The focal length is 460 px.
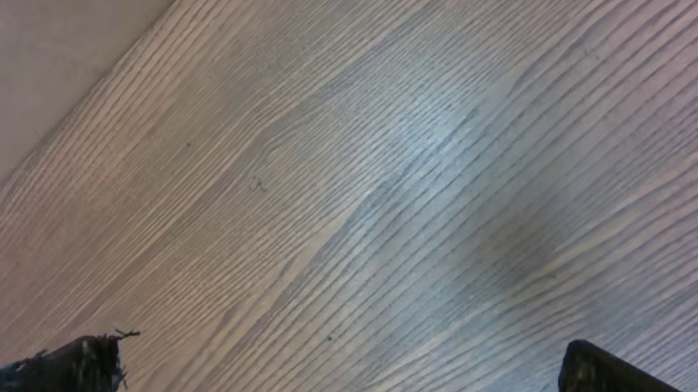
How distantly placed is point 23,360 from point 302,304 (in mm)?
316

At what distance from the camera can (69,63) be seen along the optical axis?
0.400 m

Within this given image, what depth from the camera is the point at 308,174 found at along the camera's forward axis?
38.2 cm

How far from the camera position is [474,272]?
0.349m

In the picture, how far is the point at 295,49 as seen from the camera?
1.263 feet

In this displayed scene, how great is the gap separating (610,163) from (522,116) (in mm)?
69

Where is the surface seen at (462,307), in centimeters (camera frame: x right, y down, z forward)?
(8.7, 8.6, 35.1)

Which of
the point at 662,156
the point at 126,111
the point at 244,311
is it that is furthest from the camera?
the point at 126,111

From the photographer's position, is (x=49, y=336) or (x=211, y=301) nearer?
(x=211, y=301)

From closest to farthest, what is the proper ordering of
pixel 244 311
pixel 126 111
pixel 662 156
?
1. pixel 662 156
2. pixel 244 311
3. pixel 126 111

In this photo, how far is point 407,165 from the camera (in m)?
0.362

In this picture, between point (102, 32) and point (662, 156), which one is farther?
point (102, 32)

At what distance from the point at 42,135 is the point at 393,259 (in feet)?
1.222

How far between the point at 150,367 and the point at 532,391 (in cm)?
33.3

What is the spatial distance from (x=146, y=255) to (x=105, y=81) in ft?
0.568

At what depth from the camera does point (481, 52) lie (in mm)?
348

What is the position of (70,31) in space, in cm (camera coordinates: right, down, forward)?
(-23.4, -13.8, 37.4)

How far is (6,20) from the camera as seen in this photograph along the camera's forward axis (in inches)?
13.08

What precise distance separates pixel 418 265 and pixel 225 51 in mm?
250

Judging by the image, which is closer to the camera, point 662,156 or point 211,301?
point 662,156

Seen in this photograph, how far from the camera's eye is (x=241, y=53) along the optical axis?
15.66 inches

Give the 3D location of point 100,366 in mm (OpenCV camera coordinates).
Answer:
(-49, 33, 88)

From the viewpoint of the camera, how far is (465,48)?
35.1 cm
